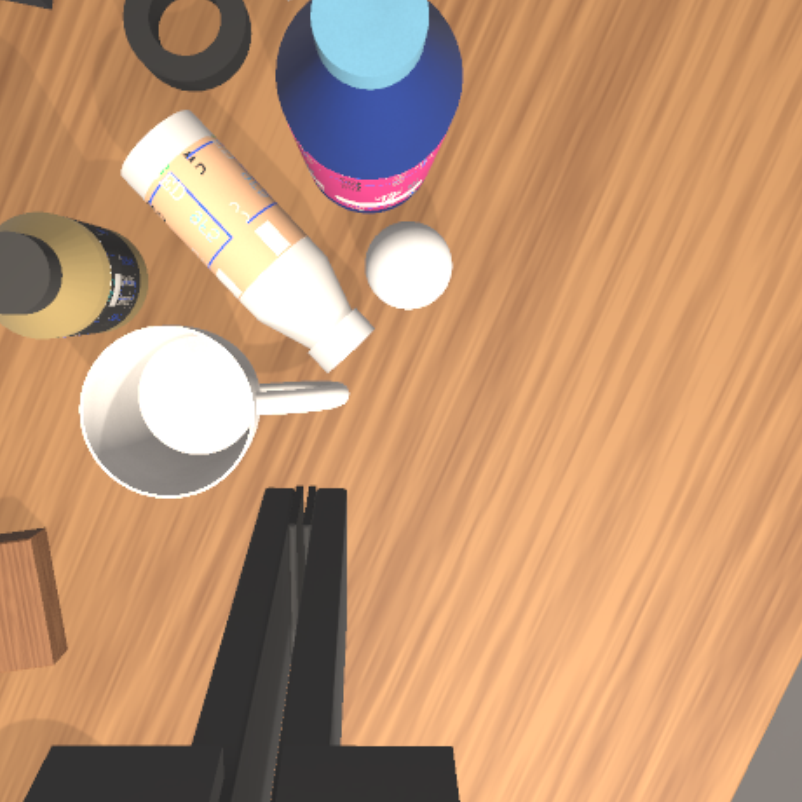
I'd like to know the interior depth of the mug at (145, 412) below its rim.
6 centimetres.
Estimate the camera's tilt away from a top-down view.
7°.
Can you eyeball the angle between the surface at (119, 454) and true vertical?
3°.
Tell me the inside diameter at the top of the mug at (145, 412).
7 centimetres.
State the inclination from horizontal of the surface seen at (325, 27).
0°.
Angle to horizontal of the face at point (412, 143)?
66°.
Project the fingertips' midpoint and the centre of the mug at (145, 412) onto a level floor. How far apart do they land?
7 centimetres.
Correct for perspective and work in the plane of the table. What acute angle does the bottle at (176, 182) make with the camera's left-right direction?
47°.
